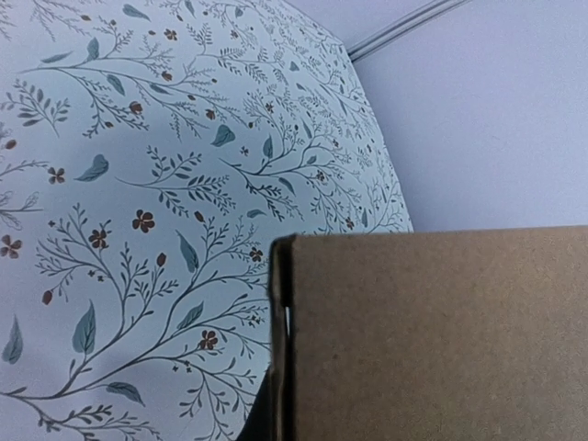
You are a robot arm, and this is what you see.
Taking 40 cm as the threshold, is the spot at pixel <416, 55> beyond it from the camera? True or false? True.
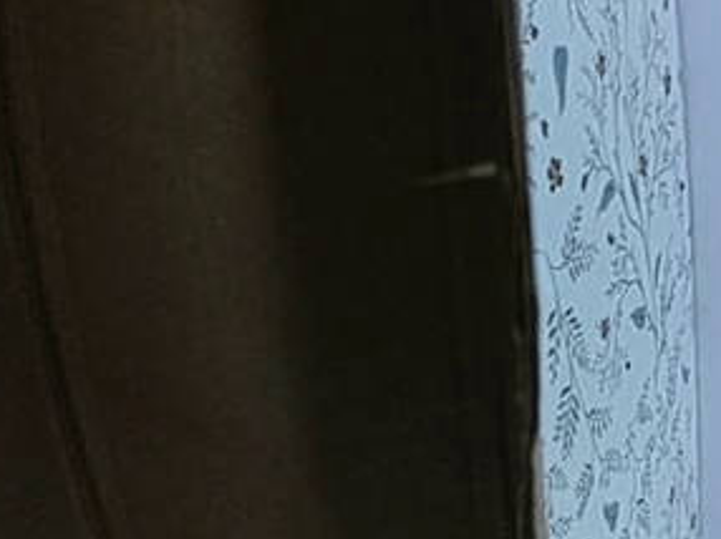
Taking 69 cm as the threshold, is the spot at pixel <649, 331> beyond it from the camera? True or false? False.
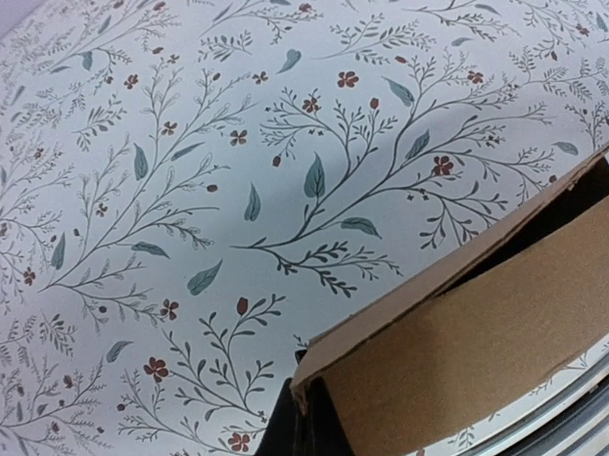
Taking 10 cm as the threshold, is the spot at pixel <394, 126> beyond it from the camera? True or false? True.
